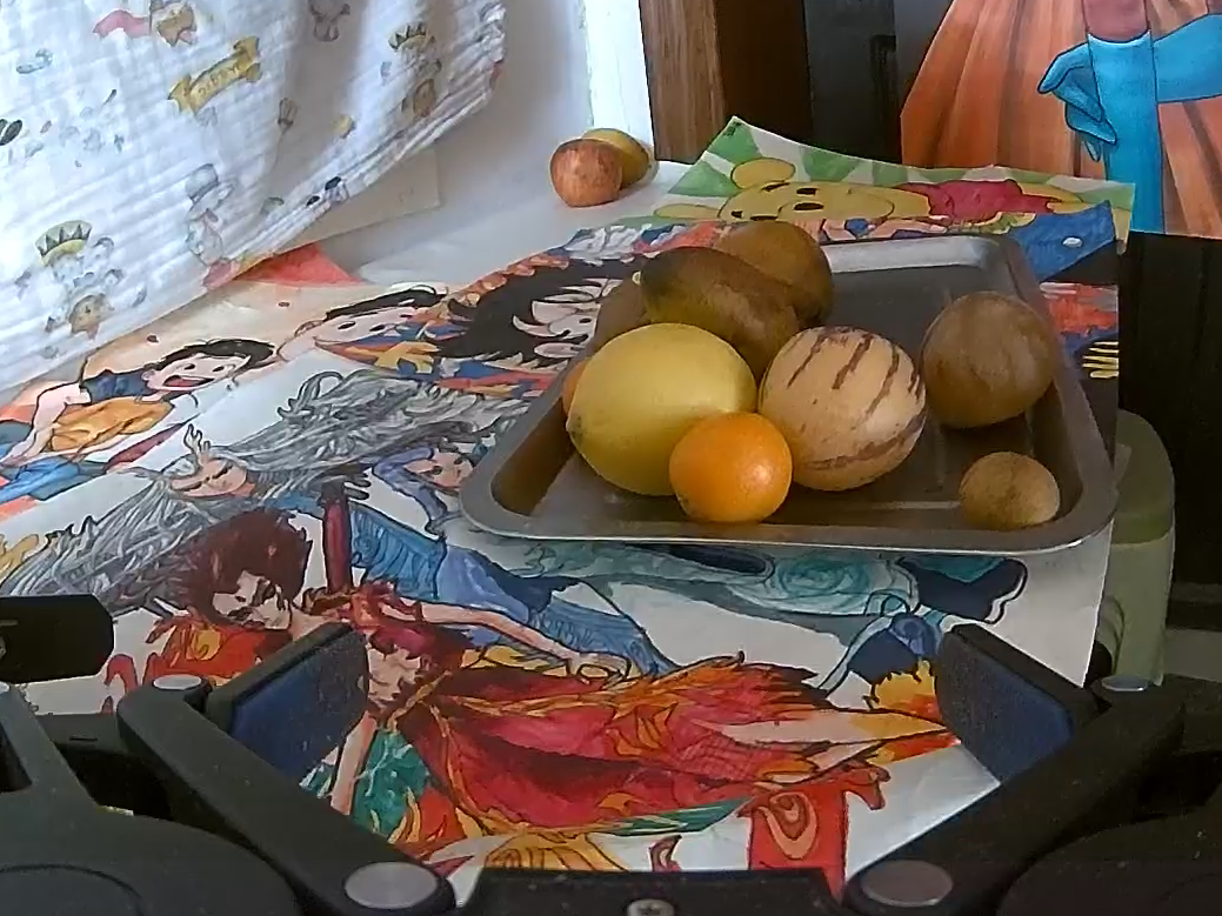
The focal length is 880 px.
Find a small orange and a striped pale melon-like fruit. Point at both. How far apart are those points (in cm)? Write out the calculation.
Small orange: pixel (729, 472), depth ≈ 24.1 cm
Striped pale melon-like fruit: pixel (847, 398), depth ≈ 25.0 cm
Gap in the image plane ≈ 4.1 cm
Depth gap = 25.0 - 24.1 = 0.9 cm
Total distance = √(gap in the image plane² + depth gap²) = √(4.1² + 0.9²) = 4.2 cm
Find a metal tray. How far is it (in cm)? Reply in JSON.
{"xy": [533, 488], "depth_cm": 29.6}
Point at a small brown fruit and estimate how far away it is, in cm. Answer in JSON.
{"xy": [1009, 493], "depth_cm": 22.4}
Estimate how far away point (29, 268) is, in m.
0.379
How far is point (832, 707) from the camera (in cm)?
18.5
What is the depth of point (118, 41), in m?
0.398
